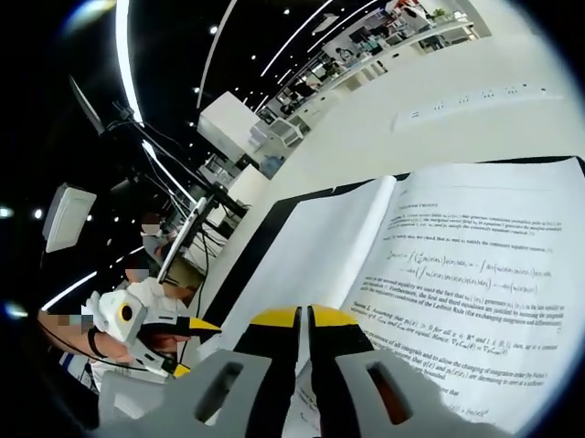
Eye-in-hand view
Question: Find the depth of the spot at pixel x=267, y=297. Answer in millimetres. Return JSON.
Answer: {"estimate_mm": 202}

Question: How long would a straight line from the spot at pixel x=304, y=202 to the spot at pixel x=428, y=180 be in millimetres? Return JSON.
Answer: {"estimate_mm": 199}

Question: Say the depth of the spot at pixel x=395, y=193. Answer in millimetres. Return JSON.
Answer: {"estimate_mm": 146}

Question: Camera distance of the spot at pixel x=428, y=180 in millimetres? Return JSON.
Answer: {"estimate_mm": 123}

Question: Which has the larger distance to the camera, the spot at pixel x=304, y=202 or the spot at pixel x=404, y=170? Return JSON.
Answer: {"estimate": "spot at pixel x=304, y=202"}

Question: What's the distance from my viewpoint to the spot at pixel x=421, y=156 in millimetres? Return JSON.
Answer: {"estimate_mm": 163}

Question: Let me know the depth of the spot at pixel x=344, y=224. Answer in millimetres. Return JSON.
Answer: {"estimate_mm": 180}

